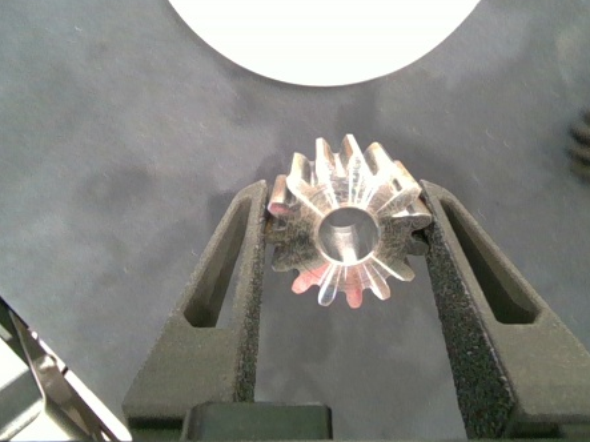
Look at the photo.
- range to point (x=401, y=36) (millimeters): 165
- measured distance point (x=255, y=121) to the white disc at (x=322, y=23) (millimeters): 48
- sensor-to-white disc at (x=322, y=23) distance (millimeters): 166
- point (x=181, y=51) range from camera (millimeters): 179
